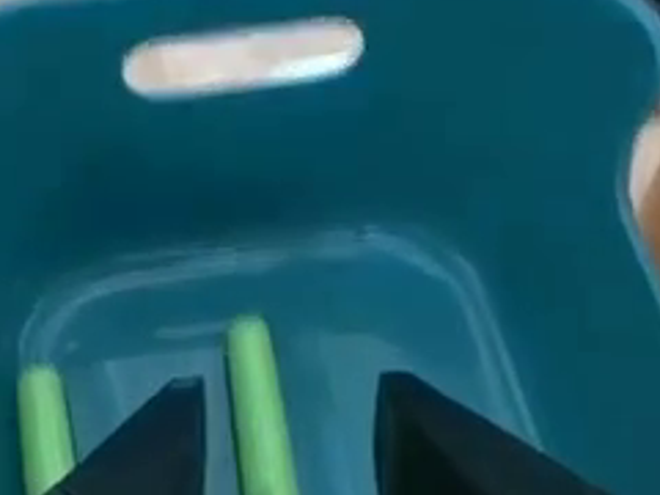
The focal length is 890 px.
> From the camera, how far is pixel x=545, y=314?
20.2 centimeters
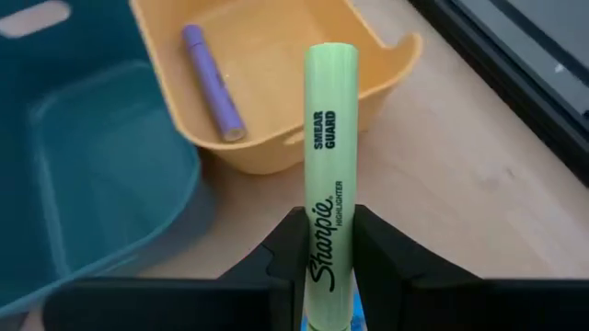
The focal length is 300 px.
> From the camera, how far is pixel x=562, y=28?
27.2 centimeters
